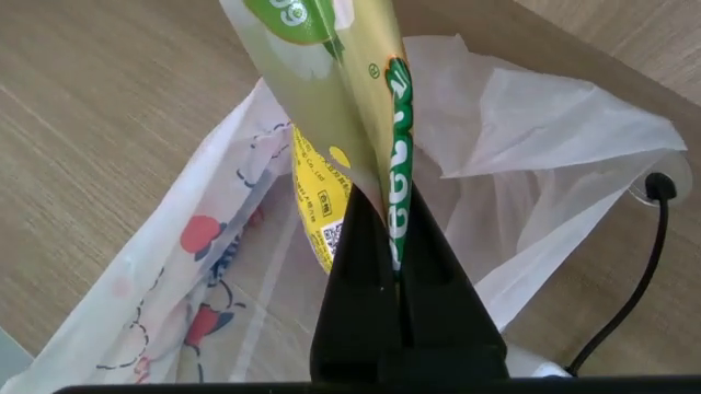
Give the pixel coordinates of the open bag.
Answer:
(548,142)

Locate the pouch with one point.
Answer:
(341, 99)

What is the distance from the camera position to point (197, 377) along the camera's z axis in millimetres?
244

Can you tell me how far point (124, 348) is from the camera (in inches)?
7.90

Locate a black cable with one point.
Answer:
(657, 236)
